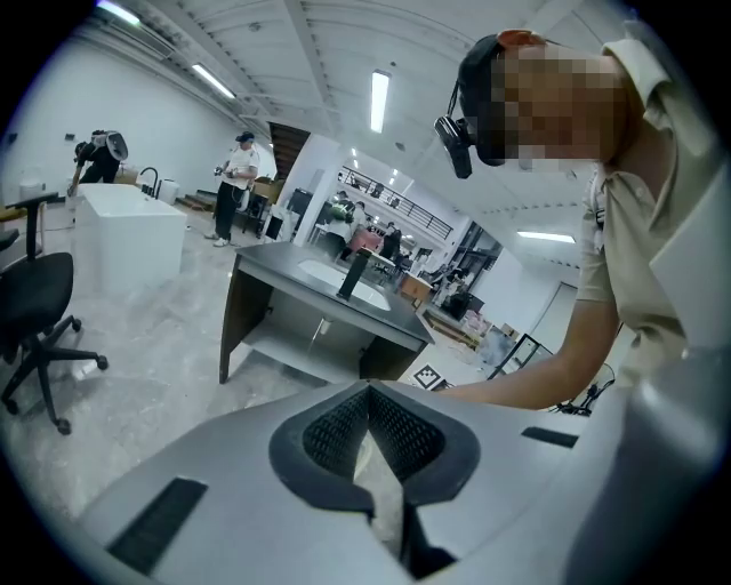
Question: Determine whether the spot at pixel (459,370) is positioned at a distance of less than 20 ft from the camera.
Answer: Yes

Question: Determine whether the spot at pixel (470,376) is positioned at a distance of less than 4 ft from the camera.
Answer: No

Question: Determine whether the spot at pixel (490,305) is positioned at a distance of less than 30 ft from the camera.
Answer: Yes

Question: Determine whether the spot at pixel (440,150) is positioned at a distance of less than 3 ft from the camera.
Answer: No

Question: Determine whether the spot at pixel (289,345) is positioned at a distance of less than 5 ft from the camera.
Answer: Yes

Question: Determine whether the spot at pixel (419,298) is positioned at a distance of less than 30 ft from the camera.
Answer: Yes

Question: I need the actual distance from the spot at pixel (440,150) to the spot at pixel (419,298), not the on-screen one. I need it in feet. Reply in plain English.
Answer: Around 9.5 ft, point to point.

